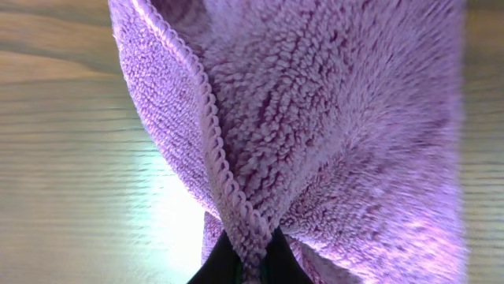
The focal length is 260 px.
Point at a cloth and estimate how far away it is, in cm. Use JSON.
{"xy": [316, 118], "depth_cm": 10.7}
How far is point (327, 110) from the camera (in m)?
0.11
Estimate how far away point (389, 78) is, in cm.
10.9
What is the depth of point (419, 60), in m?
0.11
